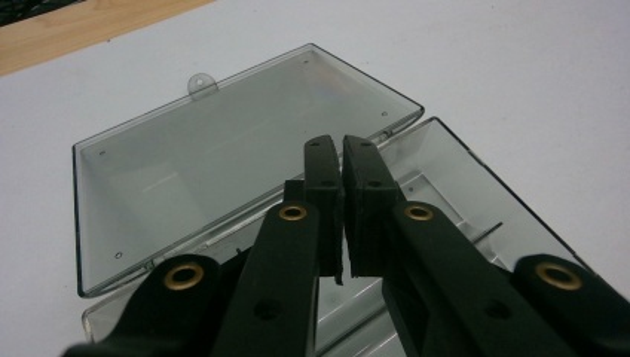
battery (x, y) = Not visible.
lid pixel = [225, 149]
the point at [135, 189] distance from the point at [54, 204] = 2.0 inches.
the point at [257, 75] camera depth = 9.7 inches.
